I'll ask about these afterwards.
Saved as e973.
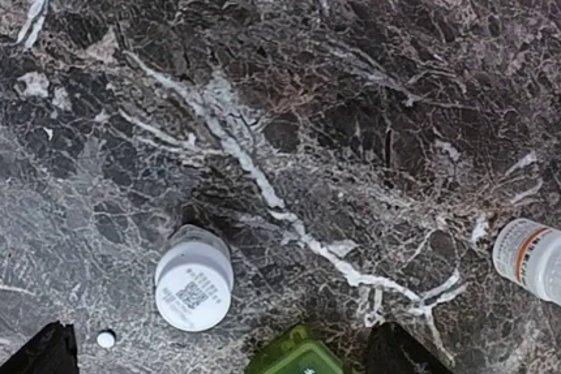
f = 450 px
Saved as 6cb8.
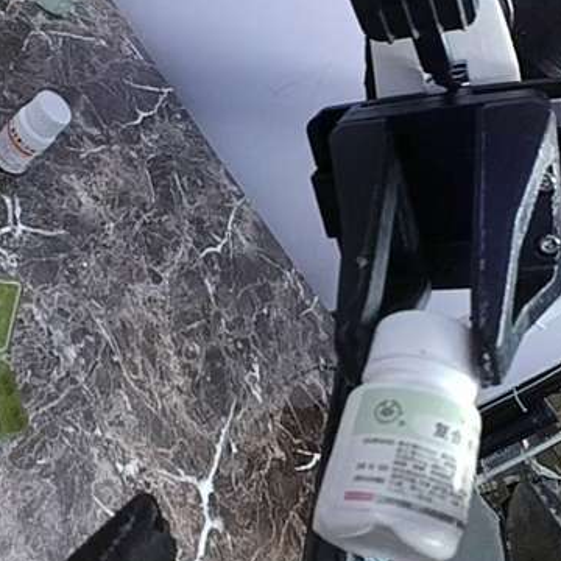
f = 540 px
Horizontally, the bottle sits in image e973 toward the right.
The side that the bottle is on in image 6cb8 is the right.
